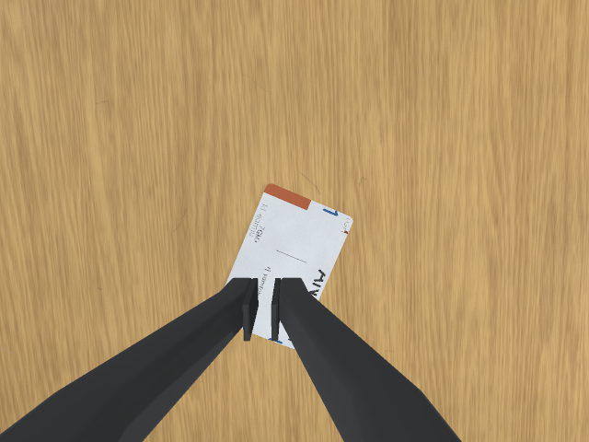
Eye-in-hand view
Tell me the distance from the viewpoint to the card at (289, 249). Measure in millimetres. Around 199 mm.
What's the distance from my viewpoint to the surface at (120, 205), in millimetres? Depth: 193 mm.
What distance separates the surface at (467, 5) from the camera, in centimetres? The camera is 18.9 cm from the surface at (467, 5).
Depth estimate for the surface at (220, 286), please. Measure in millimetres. About 200 mm.
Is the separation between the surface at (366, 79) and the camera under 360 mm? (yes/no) yes
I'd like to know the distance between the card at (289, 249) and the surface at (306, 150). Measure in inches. 2.2 in
